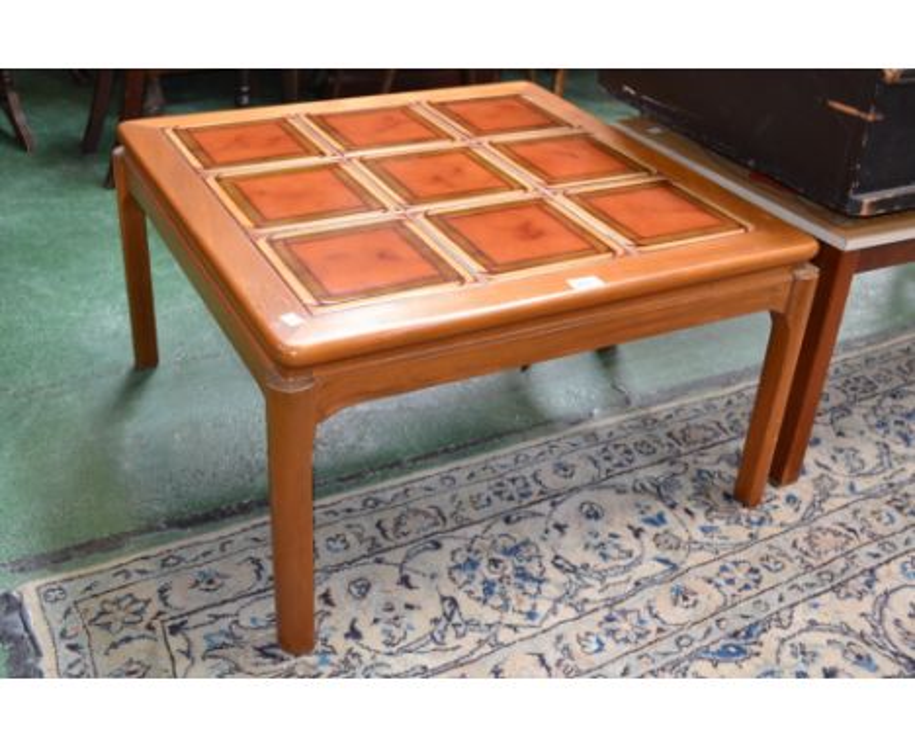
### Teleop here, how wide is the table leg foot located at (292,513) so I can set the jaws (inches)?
2.1in

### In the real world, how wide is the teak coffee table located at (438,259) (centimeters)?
81.3cm

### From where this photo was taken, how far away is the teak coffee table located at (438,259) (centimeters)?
215.0cm

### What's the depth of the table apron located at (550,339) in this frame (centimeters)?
212.5cm

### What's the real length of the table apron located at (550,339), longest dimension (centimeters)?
69.4cm

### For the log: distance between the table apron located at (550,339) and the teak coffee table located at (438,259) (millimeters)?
191mm

